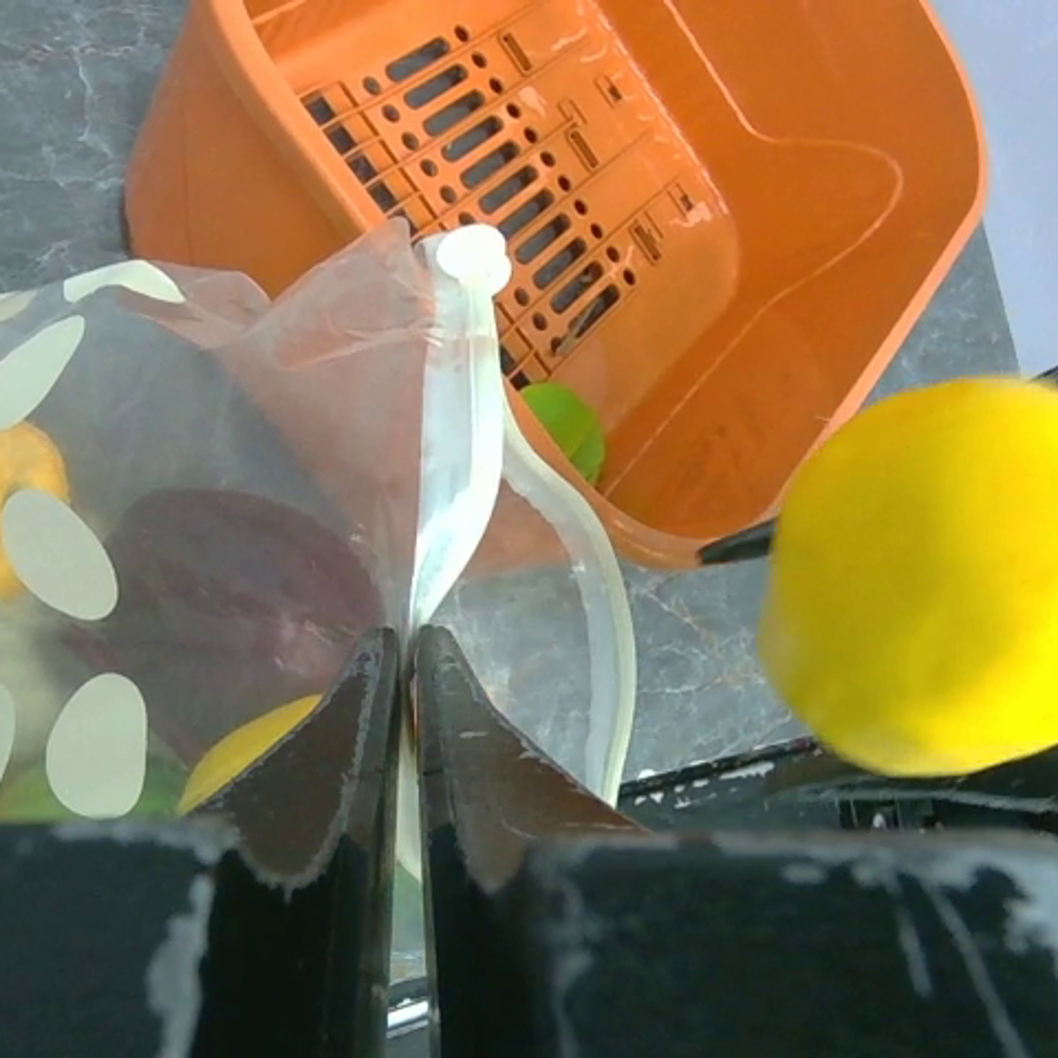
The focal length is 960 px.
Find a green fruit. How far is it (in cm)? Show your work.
Location: (576, 419)
Edge pixels: (540, 381), (602, 464)
Span in the image = √((602 − 540)² + (464 − 381)²) = 104 px
Actual span ≈ 4.9 cm
Distance = focal length × actual span ÷ span in the image = 960 × 4.9 ÷ 104 = 45.2 cm
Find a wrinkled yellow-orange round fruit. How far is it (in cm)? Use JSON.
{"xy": [1003, 556], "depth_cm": 13.3}
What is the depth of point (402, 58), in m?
0.479
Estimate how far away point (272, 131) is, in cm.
25.6
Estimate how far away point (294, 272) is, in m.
0.302
